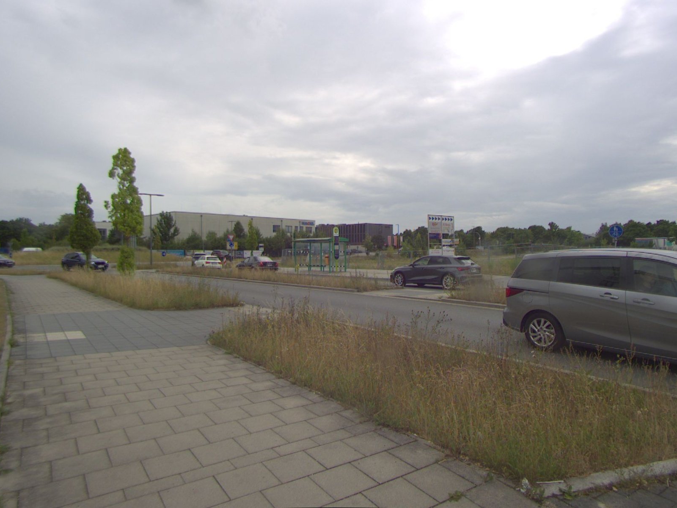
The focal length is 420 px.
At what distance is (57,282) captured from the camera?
2130cm

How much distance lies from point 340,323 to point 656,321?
16.6 feet

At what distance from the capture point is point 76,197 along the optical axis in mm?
26808

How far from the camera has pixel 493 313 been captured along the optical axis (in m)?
7.49

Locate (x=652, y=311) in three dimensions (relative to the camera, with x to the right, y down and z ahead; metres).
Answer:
(4.15, 0.73, 5.50)

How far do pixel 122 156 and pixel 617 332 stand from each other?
750 inches

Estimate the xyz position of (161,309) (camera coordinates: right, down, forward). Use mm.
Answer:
(-4824, 1459, 11331)

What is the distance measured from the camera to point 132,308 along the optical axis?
1138 cm

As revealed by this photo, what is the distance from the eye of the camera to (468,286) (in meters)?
12.8

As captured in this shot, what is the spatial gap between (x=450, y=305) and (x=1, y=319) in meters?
10.5

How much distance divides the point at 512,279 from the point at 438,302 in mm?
4909

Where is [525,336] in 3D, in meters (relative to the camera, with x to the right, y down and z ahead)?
(3.18, 1.35, 7.06)

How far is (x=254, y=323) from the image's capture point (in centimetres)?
816

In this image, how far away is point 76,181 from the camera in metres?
27.1

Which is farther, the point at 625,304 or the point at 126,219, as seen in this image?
the point at 126,219

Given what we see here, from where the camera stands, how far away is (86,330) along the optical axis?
801cm

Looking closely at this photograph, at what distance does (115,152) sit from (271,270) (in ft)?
30.0

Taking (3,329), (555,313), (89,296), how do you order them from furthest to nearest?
1. (89,296)
2. (3,329)
3. (555,313)

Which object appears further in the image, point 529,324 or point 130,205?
point 130,205

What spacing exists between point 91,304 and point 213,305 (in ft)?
11.2

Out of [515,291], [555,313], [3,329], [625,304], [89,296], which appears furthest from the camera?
[89,296]

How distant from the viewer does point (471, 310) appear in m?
10.4

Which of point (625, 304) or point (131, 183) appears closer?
point (625, 304)
